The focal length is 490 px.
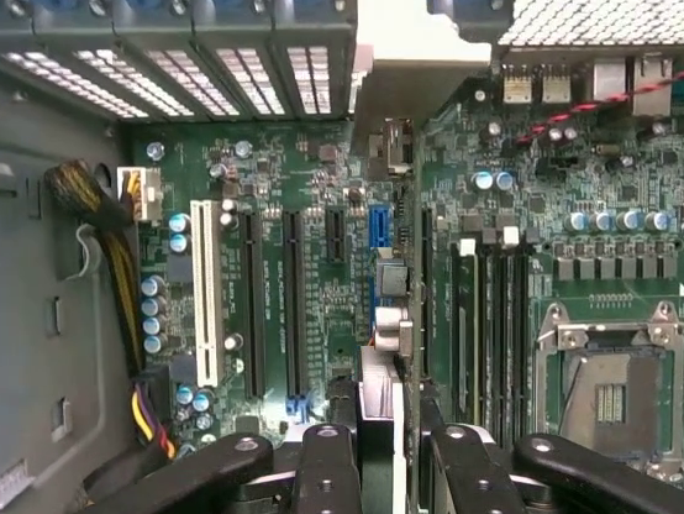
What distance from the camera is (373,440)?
4.67 inches

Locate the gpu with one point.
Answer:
(385, 323)

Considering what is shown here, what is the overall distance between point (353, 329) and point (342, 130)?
3.78 inches

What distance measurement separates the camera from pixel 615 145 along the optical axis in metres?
0.232

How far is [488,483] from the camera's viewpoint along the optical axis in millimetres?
86

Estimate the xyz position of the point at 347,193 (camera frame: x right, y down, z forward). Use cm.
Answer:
(0.3, -3.0, 23.2)

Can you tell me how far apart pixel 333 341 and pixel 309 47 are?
5.59 inches

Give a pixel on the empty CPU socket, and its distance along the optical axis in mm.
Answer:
(608, 383), 238 mm

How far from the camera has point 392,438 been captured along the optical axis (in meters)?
0.119

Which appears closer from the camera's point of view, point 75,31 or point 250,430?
point 75,31

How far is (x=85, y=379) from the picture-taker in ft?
0.656

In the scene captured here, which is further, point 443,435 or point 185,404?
point 185,404

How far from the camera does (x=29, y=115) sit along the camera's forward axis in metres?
0.164

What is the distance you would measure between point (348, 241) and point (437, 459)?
145 millimetres

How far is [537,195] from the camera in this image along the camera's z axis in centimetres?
23.4

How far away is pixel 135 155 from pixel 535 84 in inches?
7.48

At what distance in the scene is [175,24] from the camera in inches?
4.87

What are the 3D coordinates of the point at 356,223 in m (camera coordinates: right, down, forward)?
(0.007, -0.016, 0.234)

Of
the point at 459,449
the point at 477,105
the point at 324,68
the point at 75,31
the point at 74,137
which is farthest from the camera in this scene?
the point at 477,105
